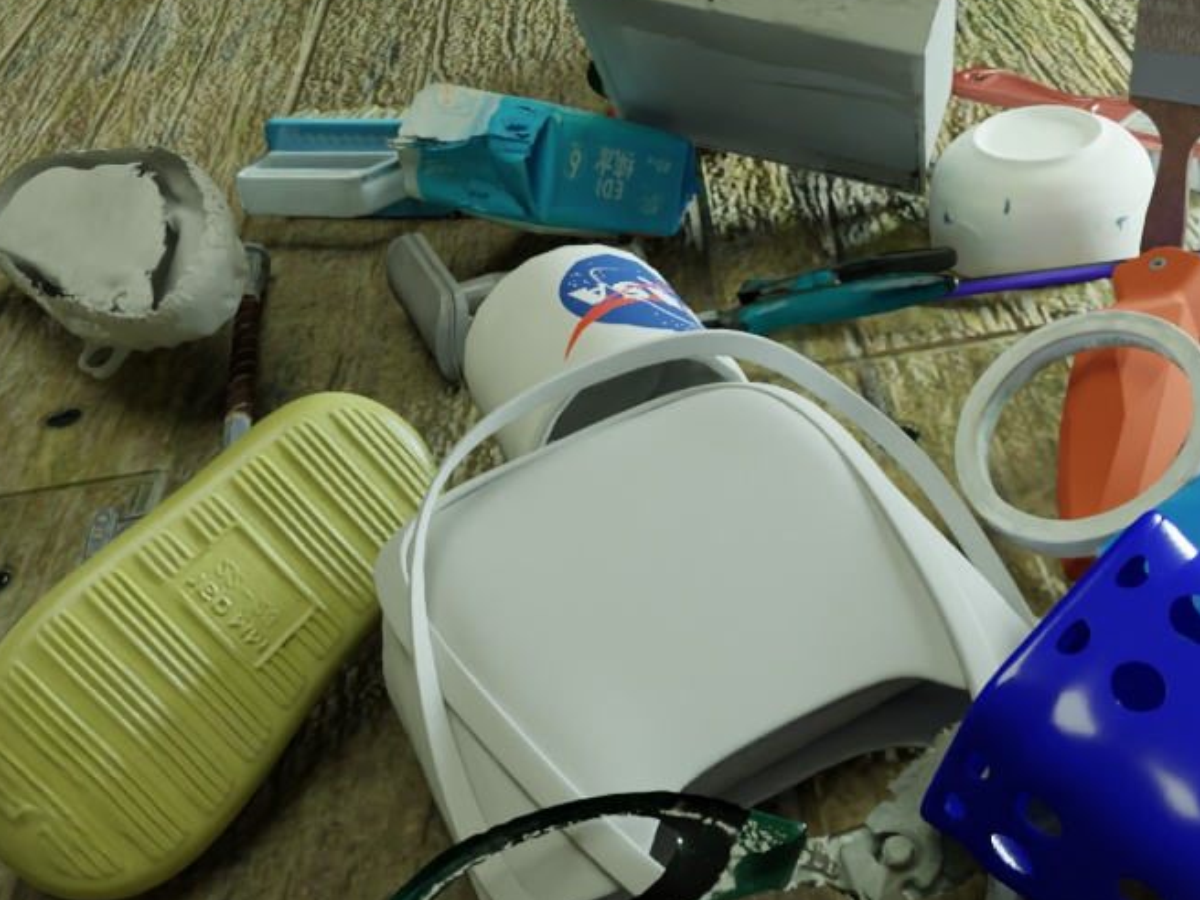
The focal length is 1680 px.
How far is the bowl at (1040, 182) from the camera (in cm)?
77.5
